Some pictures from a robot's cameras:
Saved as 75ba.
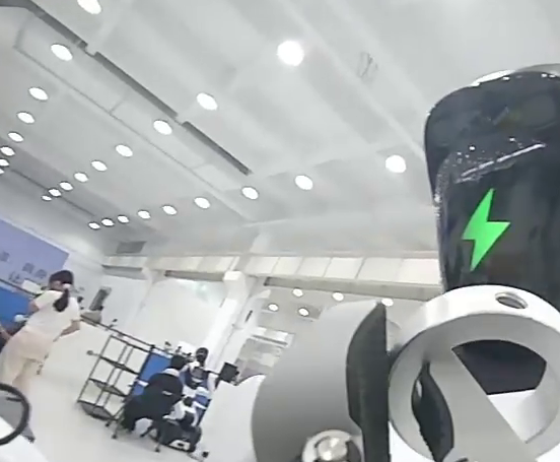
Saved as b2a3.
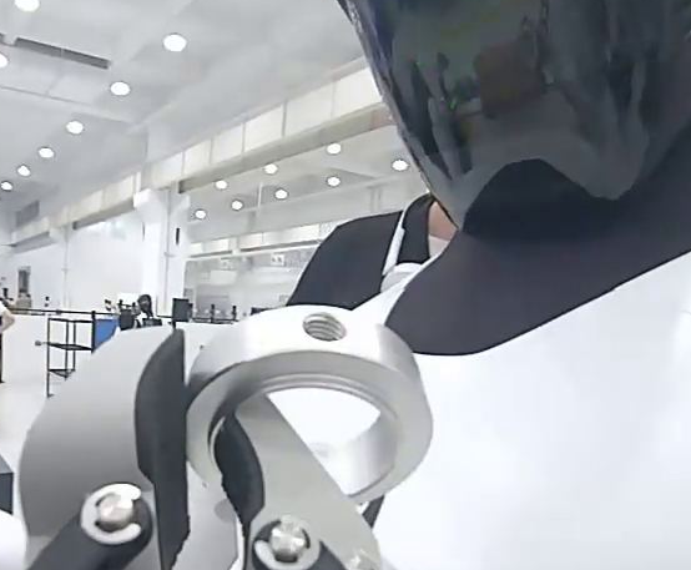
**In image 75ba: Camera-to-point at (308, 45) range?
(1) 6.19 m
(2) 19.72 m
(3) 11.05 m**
1

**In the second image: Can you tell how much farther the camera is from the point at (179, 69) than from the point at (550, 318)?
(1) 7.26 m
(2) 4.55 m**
1

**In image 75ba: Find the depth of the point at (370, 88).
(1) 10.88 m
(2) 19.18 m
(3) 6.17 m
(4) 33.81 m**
3

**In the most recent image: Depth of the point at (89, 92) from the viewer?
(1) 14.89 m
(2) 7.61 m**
2

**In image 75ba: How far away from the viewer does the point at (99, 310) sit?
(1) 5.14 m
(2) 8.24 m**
2

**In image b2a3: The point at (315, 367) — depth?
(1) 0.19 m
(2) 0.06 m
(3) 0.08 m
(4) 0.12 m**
4

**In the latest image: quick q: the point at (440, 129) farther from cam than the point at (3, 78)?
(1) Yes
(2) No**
2

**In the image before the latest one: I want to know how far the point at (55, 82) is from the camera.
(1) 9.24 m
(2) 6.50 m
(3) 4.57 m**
1

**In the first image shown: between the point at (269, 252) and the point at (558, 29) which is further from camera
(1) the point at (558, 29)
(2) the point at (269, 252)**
2

